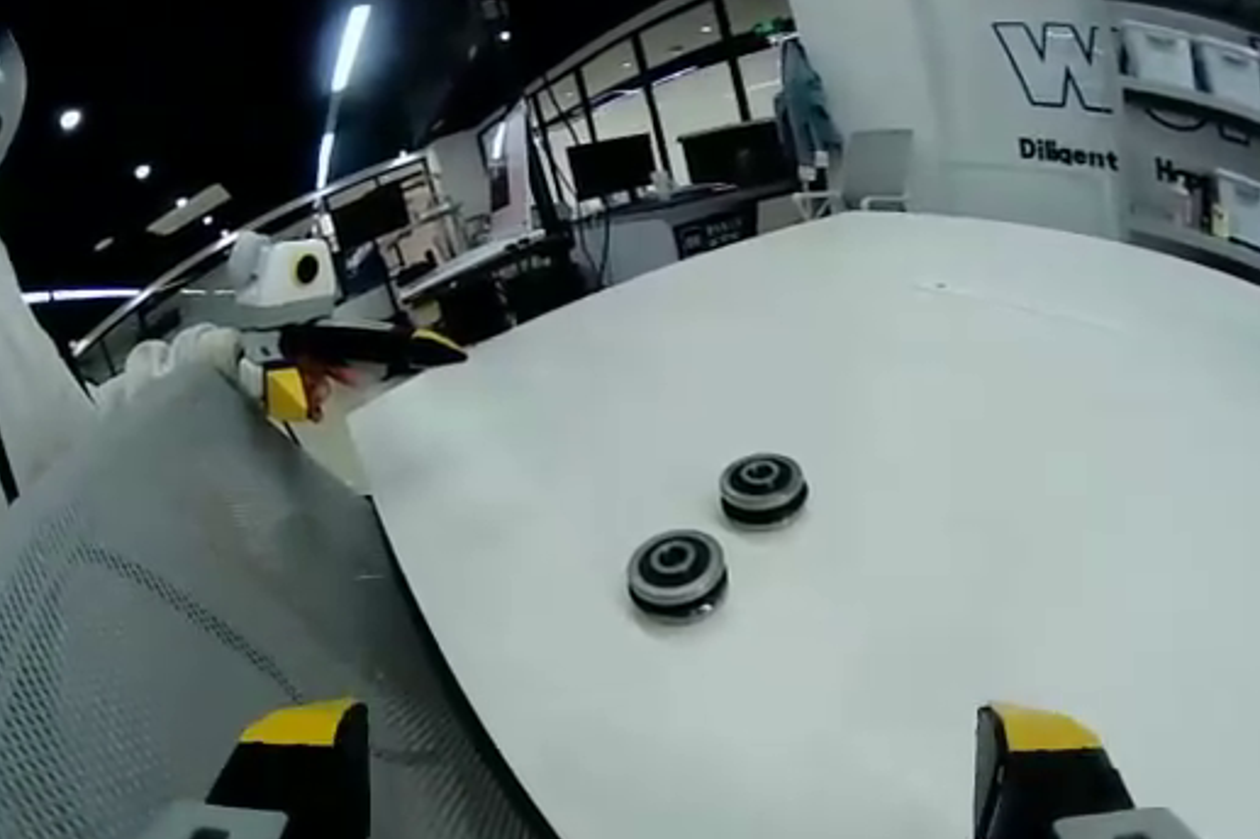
Input: Do you know how wide the small metal wheel at (678, 567) is (m)?
Output: 0.039 m
